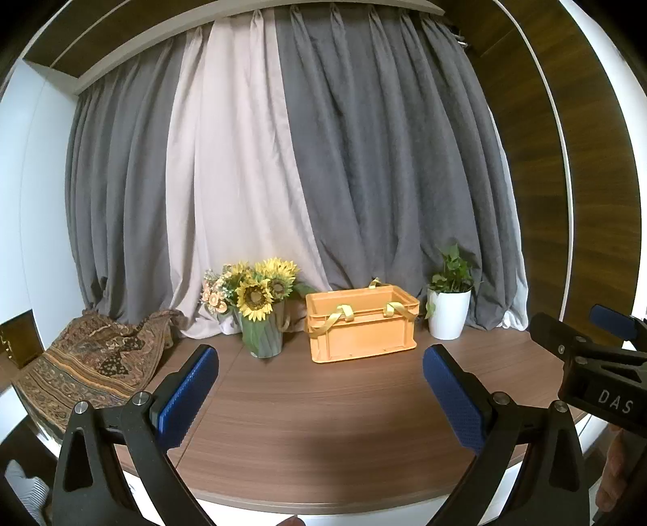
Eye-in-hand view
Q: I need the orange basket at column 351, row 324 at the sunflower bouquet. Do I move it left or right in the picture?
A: Left.
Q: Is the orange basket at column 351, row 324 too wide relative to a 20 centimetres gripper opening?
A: Yes.
